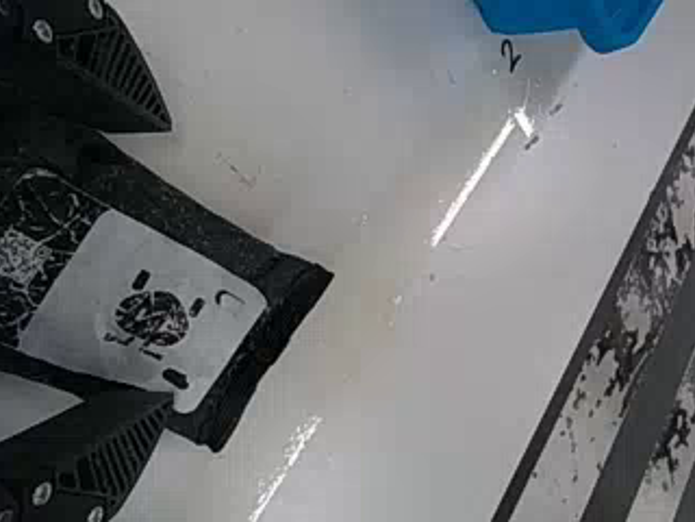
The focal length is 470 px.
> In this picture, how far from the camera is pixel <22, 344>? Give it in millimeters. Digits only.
151
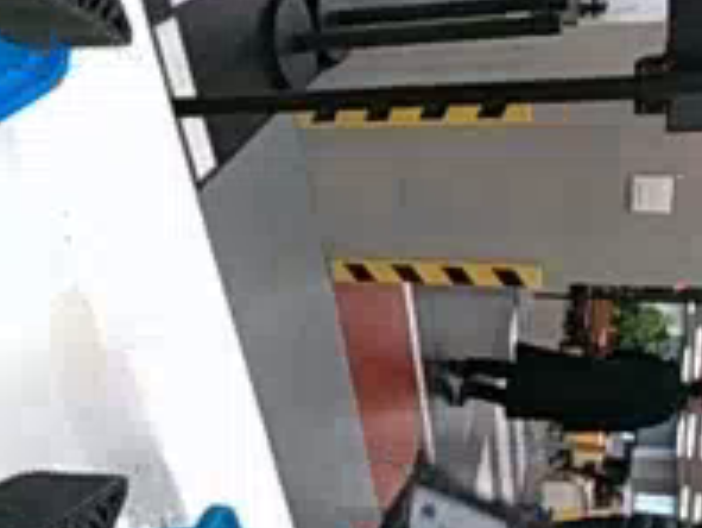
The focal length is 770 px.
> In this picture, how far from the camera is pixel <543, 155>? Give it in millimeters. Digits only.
2439
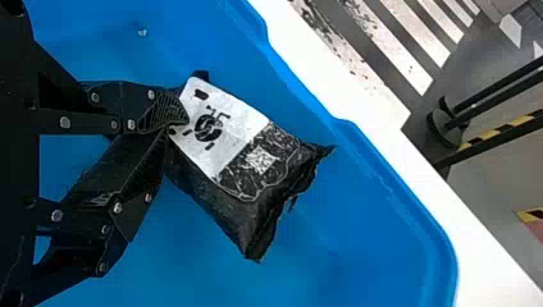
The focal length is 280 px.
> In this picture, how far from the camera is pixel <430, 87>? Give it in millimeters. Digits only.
2341
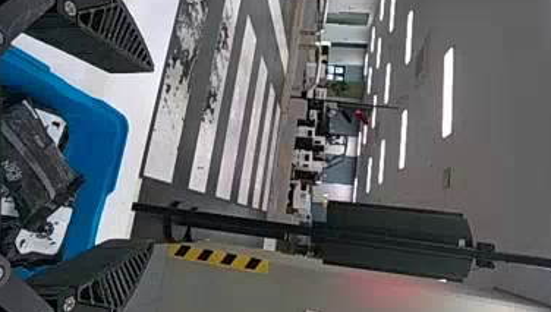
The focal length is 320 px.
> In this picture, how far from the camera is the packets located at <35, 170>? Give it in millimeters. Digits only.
334
